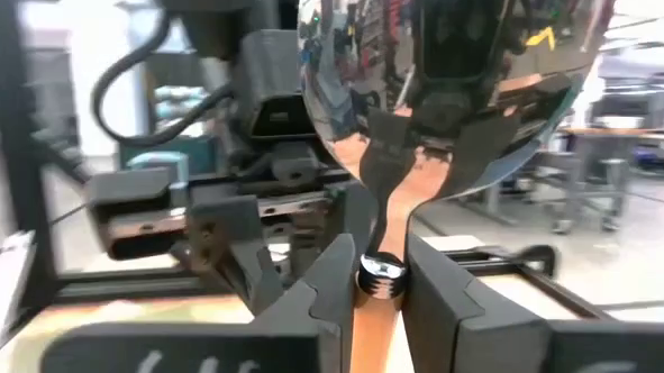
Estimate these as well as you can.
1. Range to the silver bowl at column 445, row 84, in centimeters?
6.8
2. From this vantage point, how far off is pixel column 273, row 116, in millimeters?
168
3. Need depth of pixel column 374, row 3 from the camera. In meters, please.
0.067
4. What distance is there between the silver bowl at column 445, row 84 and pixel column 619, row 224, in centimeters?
414.1
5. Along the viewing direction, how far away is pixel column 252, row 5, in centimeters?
18.5
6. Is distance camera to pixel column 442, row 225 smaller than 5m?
Yep
